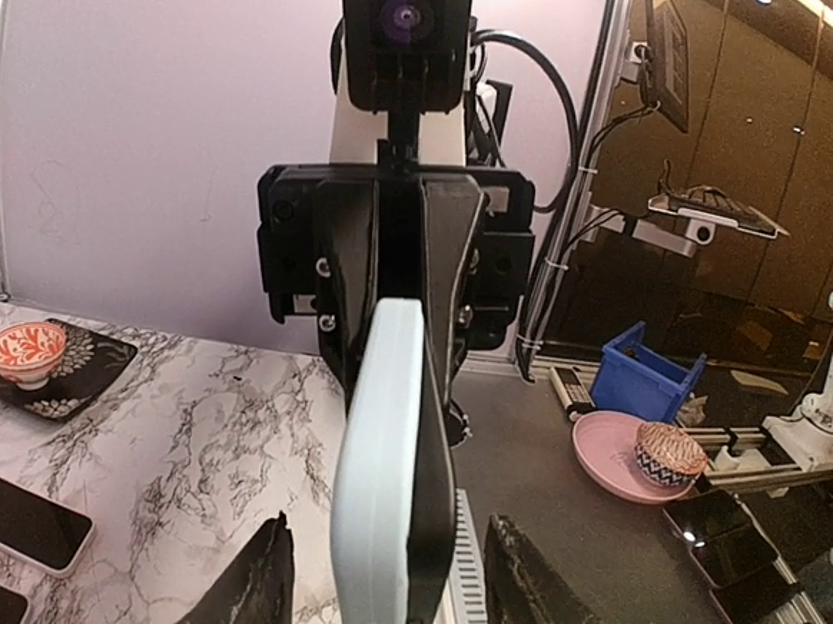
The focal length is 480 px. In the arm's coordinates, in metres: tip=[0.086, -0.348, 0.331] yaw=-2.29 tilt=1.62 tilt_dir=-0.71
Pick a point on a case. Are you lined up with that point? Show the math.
Case: at (375, 481)
Going straight down, the gripper lands at: (388, 541)
Gap right in the image: about -0.008 m
Gap up in the image: about -0.012 m (measured in the arm's xy plane; from this camera angle, the point appears above the landing spot)
Image right, in the arm's axes = (cos(yaw), sin(yaw)) = (cos(-2.29), sin(-2.29)) = (-0.659, -0.752)
Image up, in the arm's axes = (-sin(yaw), cos(yaw)) = (0.752, -0.659)
Move = gap right * image right + gap up * image up = -0.008 * (-0.659, -0.752) + (-0.012) * (0.752, -0.659) = (-0.004, 0.014) m
Target = tip + move = (0.086, -0.348) + (-0.004, 0.014) = (0.082, -0.334) m
Distance to move = sqrt((-0.004)^2 + 0.014^2) = 0.015 m
Lined up (within 0.02 m)? 0.015 < 0.02, so yes
